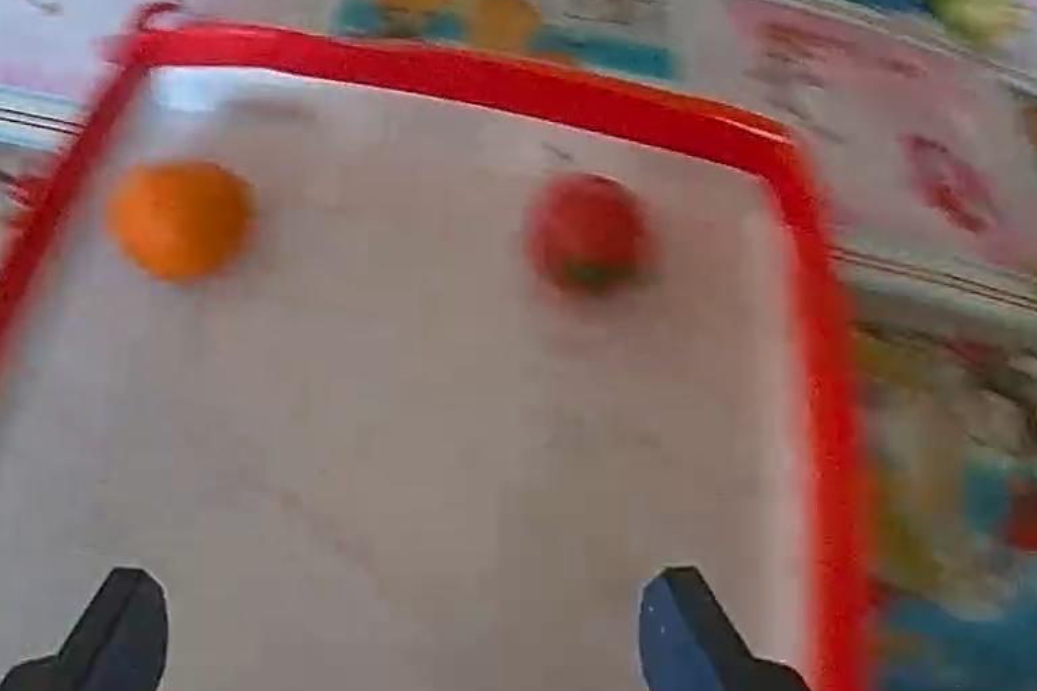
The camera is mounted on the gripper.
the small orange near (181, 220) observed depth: 19.4 cm
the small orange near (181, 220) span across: 3.6 cm
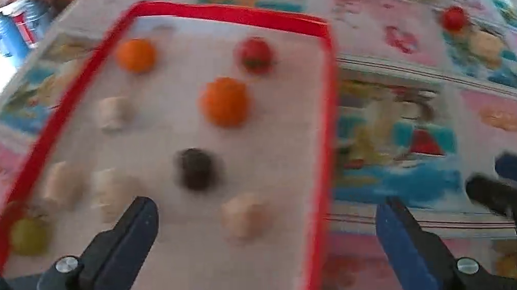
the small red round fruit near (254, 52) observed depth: 24.2 cm
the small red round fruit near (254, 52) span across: 3.1 cm
